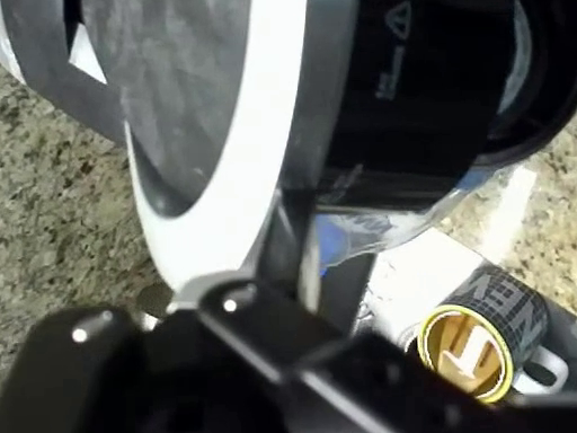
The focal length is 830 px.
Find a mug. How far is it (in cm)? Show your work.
Pixel: (480, 334)
Edge pixels: (441, 303), (564, 383)
Apparent span = sqrt((564 - 441)^2 + (383 - 303)^2) = 147 px
Physical span: about 13.5 cm
Distance from the camera = focal length * physical span / apparent span = 830 * 13.5 / 147 = 76.2 cm
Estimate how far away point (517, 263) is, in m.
0.588
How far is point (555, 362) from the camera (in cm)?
75.2
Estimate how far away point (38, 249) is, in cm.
61.9
